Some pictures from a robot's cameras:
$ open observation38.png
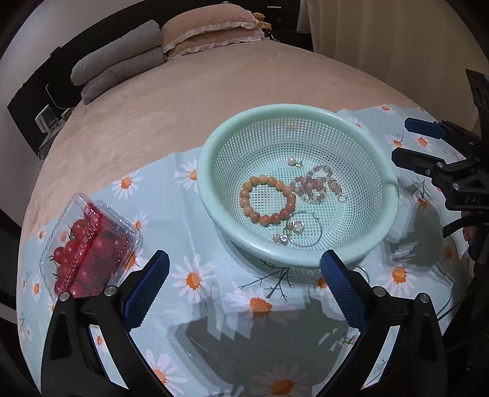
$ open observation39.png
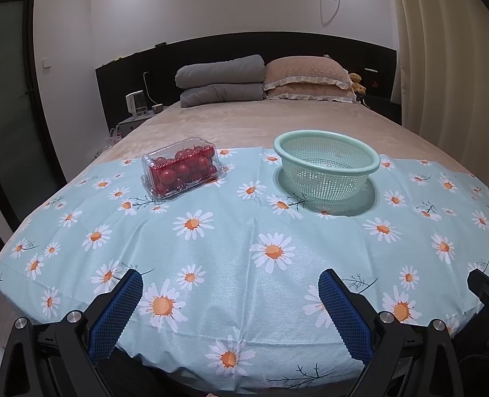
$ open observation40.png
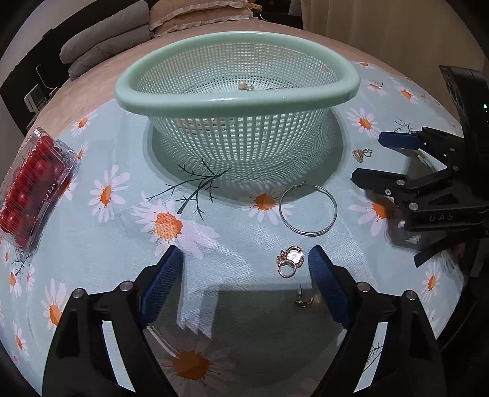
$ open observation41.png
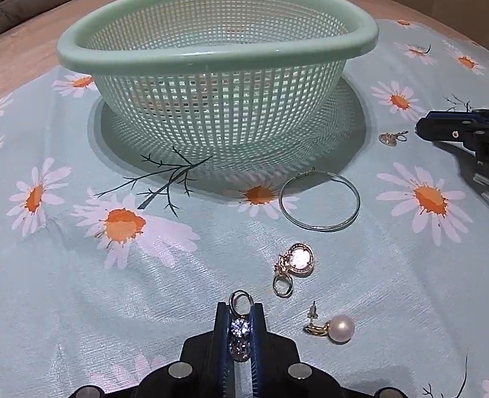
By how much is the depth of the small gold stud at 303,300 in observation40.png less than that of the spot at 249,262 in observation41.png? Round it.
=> 3 centimeters
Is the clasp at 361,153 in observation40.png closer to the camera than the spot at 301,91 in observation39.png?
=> yes
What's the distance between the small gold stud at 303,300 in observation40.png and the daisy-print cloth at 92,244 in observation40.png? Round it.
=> 16 centimeters
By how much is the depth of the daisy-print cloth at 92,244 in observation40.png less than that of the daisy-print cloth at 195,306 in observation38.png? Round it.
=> 6 centimeters
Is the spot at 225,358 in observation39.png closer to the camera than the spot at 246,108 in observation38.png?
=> yes
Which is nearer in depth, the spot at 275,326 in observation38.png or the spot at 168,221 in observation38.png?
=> the spot at 275,326 in observation38.png
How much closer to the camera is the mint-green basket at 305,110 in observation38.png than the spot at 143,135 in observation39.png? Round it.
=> 66 centimeters
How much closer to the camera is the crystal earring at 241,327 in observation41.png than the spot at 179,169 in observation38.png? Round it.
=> 16 centimeters
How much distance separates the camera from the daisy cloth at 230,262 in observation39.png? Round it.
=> 27 centimeters
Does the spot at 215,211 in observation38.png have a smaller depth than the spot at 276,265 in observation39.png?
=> yes
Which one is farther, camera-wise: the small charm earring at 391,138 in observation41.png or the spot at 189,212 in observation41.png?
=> the small charm earring at 391,138 in observation41.png
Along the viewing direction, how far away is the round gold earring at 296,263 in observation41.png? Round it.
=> 13 centimeters
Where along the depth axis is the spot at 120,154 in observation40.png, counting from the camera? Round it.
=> 16 centimeters
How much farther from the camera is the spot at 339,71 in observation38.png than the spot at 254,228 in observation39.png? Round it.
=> 20 centimeters
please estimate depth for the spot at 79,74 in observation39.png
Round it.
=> 142 centimeters
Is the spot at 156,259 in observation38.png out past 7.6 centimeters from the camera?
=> yes
